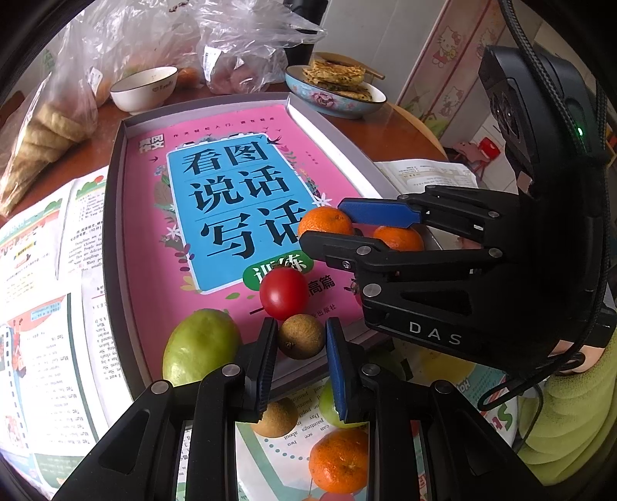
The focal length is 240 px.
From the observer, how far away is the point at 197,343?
91 mm

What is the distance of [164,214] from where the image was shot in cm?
16.1

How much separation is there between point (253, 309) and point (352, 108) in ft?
1.061

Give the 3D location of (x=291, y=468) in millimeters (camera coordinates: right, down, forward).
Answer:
(-7, 124, 105)

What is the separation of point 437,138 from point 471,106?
0.561 metres

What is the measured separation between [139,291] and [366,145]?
322 millimetres

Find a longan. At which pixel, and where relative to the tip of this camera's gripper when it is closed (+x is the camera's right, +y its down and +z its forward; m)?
(300, 336), offset (-0.001, -0.001, -0.022)

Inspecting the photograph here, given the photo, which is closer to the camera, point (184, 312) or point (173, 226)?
point (184, 312)

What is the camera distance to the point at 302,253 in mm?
172

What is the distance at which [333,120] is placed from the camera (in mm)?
322

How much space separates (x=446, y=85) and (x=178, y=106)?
2.032 metres

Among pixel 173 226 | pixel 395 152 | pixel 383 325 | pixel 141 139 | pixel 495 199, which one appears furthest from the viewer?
pixel 395 152

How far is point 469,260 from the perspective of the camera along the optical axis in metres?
0.080

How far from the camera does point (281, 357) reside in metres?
0.133

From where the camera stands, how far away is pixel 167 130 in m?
0.214

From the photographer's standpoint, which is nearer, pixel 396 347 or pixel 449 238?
pixel 396 347

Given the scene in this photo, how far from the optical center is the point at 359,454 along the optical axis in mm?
91

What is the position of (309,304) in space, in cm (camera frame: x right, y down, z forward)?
(0.3, 2.6, 15.3)
